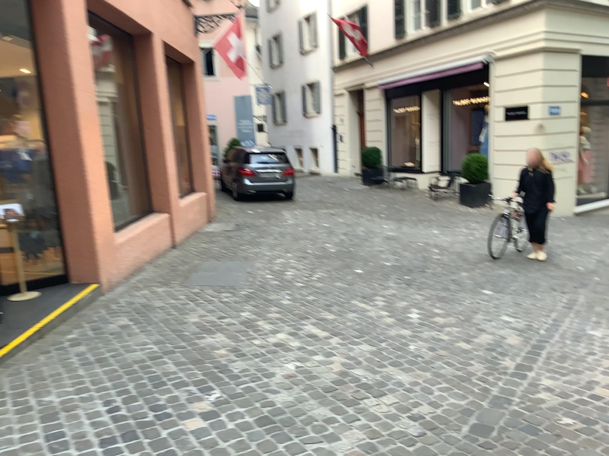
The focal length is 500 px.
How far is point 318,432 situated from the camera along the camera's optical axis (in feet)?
8.15

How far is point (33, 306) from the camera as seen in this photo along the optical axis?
13.7 feet

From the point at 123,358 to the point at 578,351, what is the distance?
3.21 m

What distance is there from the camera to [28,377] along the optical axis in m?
3.01

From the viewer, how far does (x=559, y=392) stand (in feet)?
9.84

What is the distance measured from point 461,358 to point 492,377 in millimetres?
330

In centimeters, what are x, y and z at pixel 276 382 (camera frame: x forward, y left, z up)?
(304, 14, -93)

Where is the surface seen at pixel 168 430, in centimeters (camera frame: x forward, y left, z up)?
(247, 64, -99)

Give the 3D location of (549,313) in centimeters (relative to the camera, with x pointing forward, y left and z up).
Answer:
(461, -229, -78)

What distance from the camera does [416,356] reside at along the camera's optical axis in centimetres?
354

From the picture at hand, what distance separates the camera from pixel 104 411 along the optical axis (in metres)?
2.65

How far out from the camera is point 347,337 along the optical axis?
3.88 m

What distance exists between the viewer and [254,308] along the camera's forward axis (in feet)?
15.0

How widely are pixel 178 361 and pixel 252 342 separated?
23.6 inches

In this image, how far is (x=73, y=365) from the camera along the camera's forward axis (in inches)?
126
